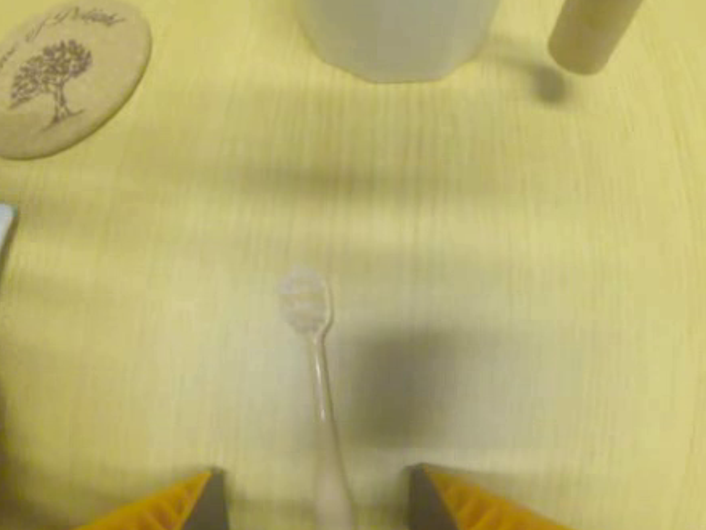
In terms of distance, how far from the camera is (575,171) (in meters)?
0.191

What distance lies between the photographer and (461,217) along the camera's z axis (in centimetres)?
18.8

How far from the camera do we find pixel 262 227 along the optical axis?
7.40 inches

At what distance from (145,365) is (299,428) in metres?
0.060

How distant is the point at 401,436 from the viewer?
0.167 m

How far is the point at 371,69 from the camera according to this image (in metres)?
0.197

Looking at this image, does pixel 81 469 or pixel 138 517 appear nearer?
pixel 138 517

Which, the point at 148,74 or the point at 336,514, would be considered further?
the point at 148,74

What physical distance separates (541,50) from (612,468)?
0.195 m

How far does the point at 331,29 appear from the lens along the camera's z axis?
0.590 feet

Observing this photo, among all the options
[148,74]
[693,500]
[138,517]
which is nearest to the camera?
[138,517]

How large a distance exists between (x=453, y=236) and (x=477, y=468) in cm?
9.1

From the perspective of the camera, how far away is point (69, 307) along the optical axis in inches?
7.09

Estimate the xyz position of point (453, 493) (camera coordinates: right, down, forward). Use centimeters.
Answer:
(2.9, 7.1, 13.3)

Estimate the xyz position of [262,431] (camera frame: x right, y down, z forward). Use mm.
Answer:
(-30, 63, 168)

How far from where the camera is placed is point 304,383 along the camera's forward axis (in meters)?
0.173

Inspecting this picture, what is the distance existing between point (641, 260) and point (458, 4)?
12.4 centimetres

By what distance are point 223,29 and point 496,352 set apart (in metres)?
0.193

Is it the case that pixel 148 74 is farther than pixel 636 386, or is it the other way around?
pixel 148 74

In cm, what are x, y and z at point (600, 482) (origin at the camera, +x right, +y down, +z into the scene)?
(9.1, 8.7, 16.0)

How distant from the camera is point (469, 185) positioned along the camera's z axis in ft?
0.626

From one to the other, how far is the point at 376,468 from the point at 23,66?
265 mm

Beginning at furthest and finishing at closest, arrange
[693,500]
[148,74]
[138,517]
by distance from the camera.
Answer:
[148,74]
[693,500]
[138,517]
